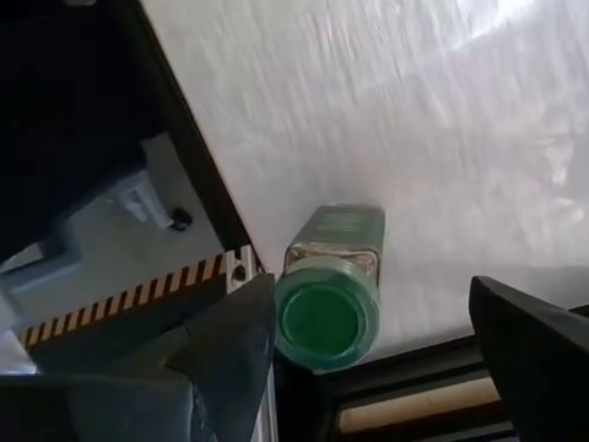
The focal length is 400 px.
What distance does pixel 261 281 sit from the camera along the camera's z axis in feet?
0.329

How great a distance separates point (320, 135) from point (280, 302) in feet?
0.383

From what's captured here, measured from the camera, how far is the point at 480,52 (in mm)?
200

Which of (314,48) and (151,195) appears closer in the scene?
(314,48)

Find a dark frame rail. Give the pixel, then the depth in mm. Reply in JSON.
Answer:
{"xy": [185, 160], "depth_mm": 263}

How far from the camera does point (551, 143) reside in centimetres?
20.1

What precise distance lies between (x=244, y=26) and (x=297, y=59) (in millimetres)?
36

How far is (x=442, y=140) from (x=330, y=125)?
0.210 feet

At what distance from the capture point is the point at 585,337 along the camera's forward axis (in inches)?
2.54

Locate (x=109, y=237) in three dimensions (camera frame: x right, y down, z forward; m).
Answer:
(-0.142, 0.013, 0.324)

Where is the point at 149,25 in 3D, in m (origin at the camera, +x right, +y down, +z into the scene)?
(-0.086, -0.117, 0.246)

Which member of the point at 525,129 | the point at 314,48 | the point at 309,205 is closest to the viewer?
the point at 525,129

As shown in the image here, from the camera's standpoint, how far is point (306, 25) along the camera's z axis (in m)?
0.221

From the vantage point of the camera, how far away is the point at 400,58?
21.2 cm

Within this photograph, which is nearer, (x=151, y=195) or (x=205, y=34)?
(x=205, y=34)

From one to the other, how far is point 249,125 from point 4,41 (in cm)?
17.6

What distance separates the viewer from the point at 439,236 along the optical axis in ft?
0.752

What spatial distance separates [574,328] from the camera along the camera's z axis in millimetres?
68
